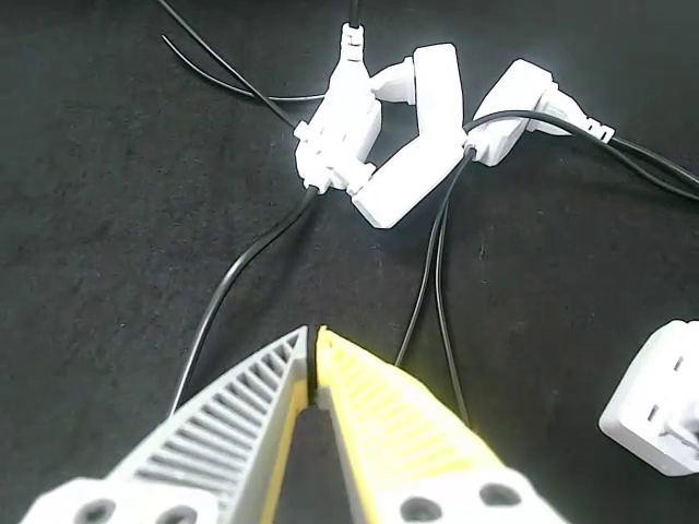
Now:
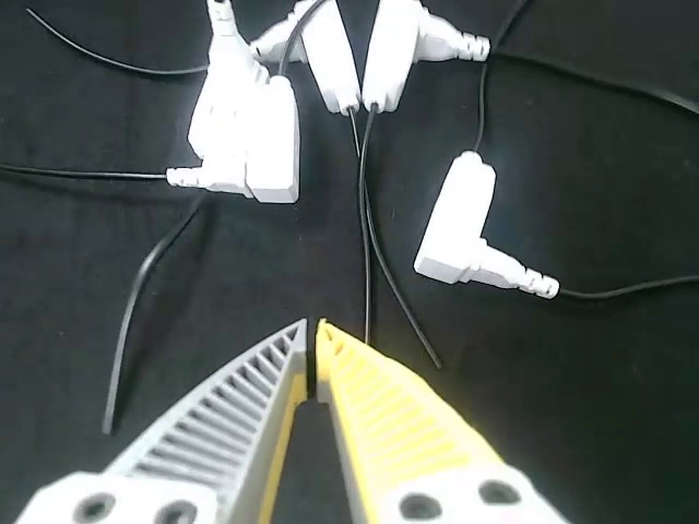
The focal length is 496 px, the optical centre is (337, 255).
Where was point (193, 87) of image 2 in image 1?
[296, 115]
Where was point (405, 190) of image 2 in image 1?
[498, 235]
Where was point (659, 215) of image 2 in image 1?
out of view
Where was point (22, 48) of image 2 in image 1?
[139, 66]
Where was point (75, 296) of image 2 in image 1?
[143, 291]
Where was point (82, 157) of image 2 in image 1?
[176, 165]
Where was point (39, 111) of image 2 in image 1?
[144, 120]
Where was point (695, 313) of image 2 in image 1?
out of view
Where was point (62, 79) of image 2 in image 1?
[171, 96]
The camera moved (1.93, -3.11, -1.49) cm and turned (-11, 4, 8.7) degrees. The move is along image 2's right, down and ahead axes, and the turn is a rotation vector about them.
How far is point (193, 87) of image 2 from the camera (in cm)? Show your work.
In image 1: (296, 115)
Lens distortion: small
Without the rotation = (296, 115) rotated by (11, -4, -8.7) degrees = (226, 15)
Disparity in y = 15 - 87 = -72 px
Pixels from centre = 15 - 255 = -240 px
Depth = (focal length * move down - pixels from centre * move ahead) / disparity = (496 * (-3.11) - (-240) * (-1.49)) / (-72) = (-1542.56 - 357.6) / (-72) = -1900.16 / (-72) = 26.4 cm
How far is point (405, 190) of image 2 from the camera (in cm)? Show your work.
In image 1: (498, 235)
Lens distortion: small
Without the rotation = (498, 235) rotated by (11, -4, -8.7) degrees = (453, 117)
Disparity in y = 117 - 190 = -73 px
Pixels from centre = 117 - 255 = -138 px
Depth = (focal length * move down - pixels from centre * move ahead) / disparity = (496 * (-3.11) - (-138) * (-1.49)) / (-73) = (-1542.56 - 205.62) / (-73) = -1748.18 / (-73) = 23.9 cm
